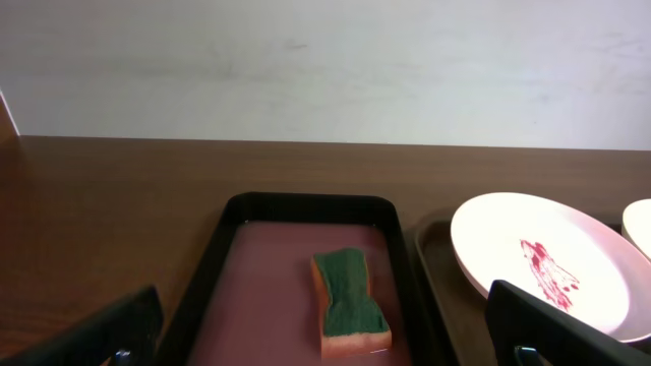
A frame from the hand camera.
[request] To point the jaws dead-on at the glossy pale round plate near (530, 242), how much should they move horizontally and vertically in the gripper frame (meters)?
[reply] 0.226 to the right / 0.146 down
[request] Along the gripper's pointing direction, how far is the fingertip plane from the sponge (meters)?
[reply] 0.110
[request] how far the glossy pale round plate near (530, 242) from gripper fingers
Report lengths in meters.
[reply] 0.353
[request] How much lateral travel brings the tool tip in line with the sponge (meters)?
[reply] 0.021 to the right
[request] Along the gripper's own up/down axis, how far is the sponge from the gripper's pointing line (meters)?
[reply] 0.139 down
